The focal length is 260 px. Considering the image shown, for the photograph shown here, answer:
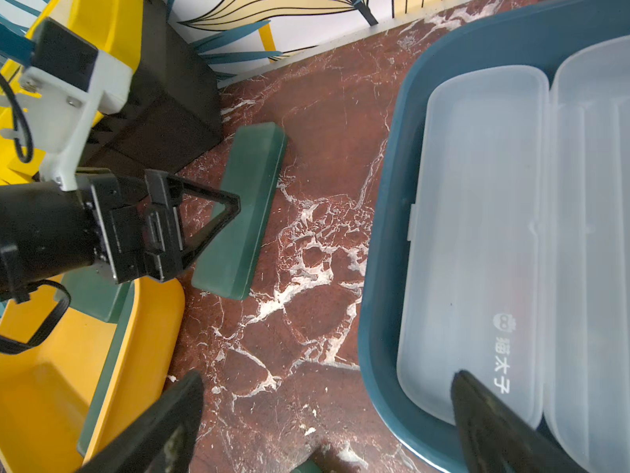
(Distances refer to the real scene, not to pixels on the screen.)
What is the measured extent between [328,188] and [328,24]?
22.2 cm

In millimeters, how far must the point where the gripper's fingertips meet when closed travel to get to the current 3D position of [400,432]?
73

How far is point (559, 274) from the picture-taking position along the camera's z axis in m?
0.14

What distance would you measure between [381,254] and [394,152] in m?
0.07

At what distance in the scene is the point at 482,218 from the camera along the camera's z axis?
0.536ft

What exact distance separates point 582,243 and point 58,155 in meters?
0.31

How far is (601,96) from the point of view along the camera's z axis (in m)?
0.15

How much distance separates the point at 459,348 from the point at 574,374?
0.05 meters

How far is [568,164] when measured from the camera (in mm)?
148

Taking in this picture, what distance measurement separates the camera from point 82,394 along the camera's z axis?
407 mm

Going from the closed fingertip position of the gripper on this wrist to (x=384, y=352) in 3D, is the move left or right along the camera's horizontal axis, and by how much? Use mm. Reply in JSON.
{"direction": "right", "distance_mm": 39}

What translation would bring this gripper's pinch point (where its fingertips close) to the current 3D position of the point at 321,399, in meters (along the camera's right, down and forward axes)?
(0.002, 0.084, 0.140)

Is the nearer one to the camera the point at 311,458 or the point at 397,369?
the point at 397,369

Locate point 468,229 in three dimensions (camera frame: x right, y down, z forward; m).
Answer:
(0.099, -0.004, 0.166)

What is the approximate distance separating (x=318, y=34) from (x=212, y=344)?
399 millimetres

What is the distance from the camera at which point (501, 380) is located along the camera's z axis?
140mm

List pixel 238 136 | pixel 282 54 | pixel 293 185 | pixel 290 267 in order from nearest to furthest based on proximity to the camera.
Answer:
pixel 290 267 → pixel 293 185 → pixel 238 136 → pixel 282 54

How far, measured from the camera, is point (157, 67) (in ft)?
0.97

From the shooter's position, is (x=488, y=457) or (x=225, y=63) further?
(x=225, y=63)

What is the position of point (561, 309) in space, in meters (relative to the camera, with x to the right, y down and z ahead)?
(0.129, 0.036, 0.134)

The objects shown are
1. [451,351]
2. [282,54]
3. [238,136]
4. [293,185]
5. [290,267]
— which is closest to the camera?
[451,351]

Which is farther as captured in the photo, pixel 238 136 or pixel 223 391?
pixel 238 136

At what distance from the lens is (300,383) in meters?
0.25

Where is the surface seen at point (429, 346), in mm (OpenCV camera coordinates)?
(70, 62, 160)

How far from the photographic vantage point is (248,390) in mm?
274

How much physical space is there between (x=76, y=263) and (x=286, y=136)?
23.3 centimetres

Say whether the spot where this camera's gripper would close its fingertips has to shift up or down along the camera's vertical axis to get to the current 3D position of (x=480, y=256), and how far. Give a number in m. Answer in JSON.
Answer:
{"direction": "up", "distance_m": 0.038}
